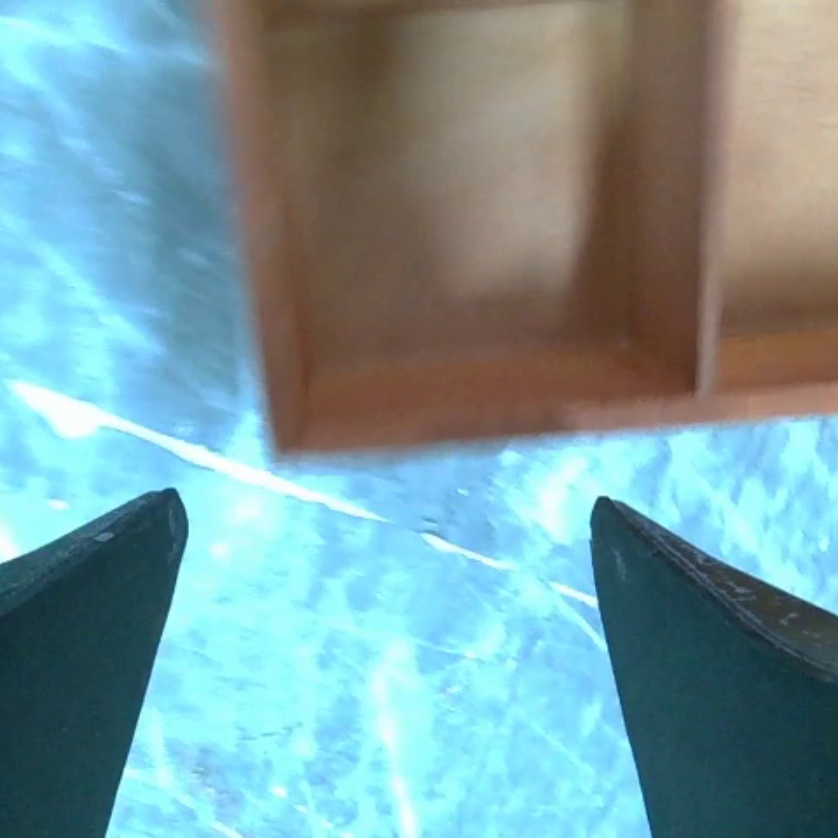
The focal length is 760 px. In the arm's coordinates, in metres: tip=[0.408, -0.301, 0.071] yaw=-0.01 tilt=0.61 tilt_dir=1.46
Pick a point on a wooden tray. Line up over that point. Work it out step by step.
Wooden tray: at (625, 213)
Where the gripper would land: (378, 431)
Offset right in the image ≈ 0.061 m
Offset up in the image ≈ 0.057 m
Image right, in the arm's axes = (cos(yaw), sin(yaw)) = (cos(-0.01), sin(-0.01)) = (1.000, -0.010)
Image up, in the arm's axes = (-sin(yaw), cos(yaw)) = (0.010, 1.000)
Move = offset right × image right + offset up × image up = 0.061 × (1.000, -0.010) + 0.057 × (0.010, 1.000) = (0.062, 0.056) m
New position = tip + move = (0.408, -0.301) + (0.062, 0.056) = (0.470, -0.245) m
Distance to move = √(0.062² + 0.056²) = 0.084 m
Lined up already (within 0.02 m)? 0.084 ≥ 0.02, so no
